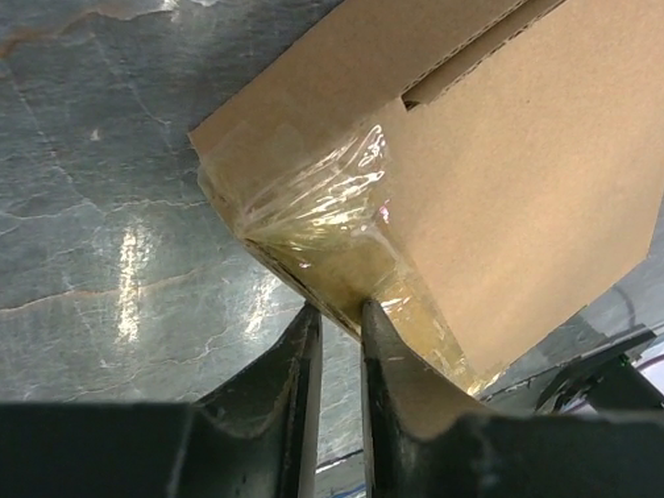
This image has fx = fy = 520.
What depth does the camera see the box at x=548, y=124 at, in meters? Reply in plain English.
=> The camera is separated from the box at x=548, y=124 by 0.131 m.
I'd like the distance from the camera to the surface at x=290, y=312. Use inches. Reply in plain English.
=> The depth of the surface at x=290, y=312 is 7.4 in.
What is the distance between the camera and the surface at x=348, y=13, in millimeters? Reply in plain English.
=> The camera sees the surface at x=348, y=13 at a depth of 113 mm.
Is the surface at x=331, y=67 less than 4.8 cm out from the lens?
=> no
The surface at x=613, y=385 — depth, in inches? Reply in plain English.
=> Along the camera's viewing axis, the surface at x=613, y=385 is 20.7 in out.
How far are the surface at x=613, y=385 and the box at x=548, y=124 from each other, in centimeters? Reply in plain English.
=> The straight-line distance between the surface at x=613, y=385 and the box at x=548, y=124 is 49.1 cm.
